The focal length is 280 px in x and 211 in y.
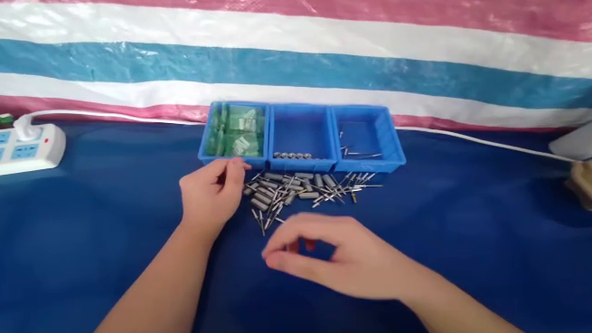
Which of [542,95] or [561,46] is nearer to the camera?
[561,46]

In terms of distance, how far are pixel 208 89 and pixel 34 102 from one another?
29.6 centimetres

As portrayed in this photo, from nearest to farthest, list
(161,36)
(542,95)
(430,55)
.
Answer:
(161,36), (430,55), (542,95)

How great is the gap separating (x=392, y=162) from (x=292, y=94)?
214 mm

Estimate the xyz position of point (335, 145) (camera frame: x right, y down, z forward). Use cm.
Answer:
(5.7, -4.1, 42.0)

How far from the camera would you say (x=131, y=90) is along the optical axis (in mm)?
416

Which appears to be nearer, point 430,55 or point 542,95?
point 430,55

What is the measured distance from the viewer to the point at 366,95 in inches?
18.96

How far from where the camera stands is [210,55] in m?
0.373

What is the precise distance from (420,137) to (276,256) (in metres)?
0.436

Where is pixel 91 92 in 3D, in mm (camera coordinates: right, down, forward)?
(-313, -150, 408)

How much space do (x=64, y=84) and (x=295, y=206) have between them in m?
0.419

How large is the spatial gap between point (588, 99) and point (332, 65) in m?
0.397

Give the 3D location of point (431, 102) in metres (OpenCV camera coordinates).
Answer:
(0.223, -0.141, 0.486)

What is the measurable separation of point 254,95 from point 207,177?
0.728 feet

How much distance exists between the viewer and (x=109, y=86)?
40.4 centimetres

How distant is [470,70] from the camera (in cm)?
41.1

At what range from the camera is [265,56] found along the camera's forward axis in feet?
1.253

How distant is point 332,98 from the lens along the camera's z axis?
482mm

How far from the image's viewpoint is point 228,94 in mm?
448

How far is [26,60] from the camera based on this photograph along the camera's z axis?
352 mm

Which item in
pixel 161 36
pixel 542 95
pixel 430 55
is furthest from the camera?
pixel 542 95
